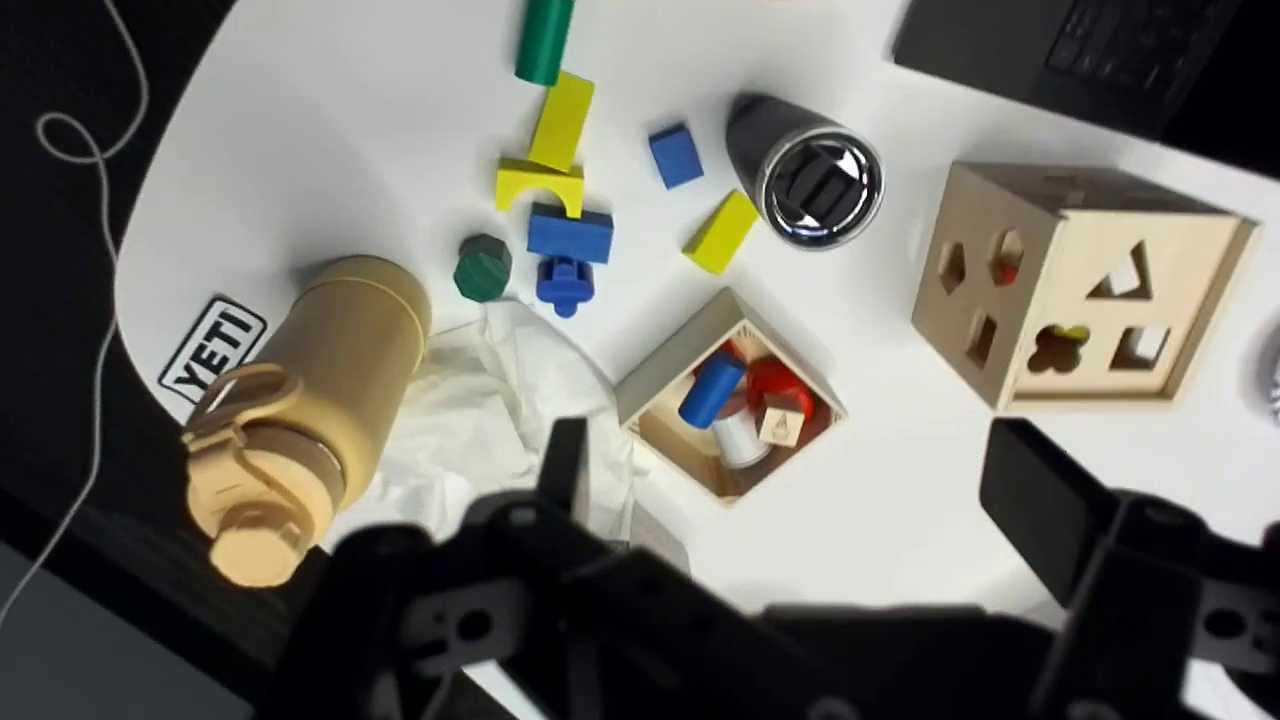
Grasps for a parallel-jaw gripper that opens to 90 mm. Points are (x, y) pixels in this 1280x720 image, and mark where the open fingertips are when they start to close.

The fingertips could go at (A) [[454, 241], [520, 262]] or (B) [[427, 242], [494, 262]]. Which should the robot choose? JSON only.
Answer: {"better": "A", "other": "finger_hits_object"}

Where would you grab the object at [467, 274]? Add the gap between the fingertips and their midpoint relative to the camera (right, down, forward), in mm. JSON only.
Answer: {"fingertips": [[488, 216], [490, 307]], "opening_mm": 73, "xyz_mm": [-116, -74, 546]}

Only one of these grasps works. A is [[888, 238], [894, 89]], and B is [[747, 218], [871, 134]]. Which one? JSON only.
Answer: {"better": "B", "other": "slips"}

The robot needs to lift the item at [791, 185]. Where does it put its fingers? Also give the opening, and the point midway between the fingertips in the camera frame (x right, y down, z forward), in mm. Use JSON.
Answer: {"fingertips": [[756, 236], [867, 121]], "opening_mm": 90, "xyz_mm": [98, -109, 438]}

